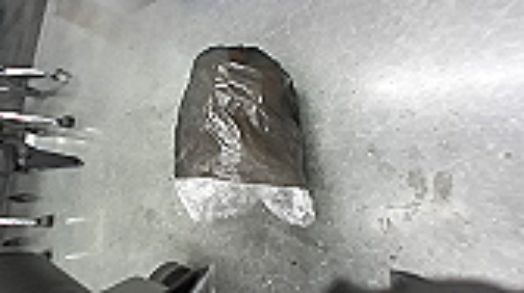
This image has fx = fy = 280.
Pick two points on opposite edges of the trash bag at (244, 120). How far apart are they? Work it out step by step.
Real size ≈ 31.4 cm
Opposite edges: (244, 48), (244, 210)
Size in the image = 210 - 48 = 162 px
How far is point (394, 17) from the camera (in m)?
0.566
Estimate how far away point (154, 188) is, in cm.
94.6
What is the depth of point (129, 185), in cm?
104.4
